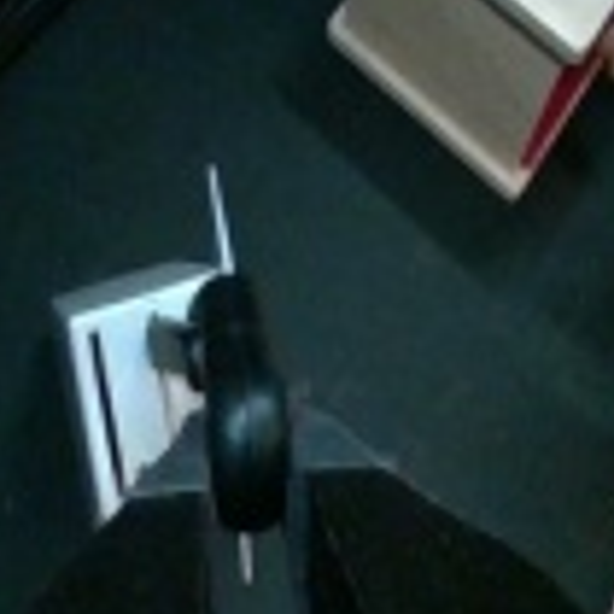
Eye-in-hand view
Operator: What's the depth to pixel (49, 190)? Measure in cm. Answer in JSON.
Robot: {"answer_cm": 52.8}
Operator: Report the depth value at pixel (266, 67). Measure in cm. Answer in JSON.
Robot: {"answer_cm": 57.8}
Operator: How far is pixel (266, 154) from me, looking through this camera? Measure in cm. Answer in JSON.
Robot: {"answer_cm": 55.5}
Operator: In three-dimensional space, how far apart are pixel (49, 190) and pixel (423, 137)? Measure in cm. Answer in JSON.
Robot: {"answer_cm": 22.8}
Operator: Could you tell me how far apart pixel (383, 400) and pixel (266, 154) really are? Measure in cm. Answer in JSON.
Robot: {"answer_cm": 13.5}
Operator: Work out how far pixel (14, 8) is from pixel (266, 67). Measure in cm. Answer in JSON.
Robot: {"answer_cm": 16.0}
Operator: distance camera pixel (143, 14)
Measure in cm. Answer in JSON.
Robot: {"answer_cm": 58.1}
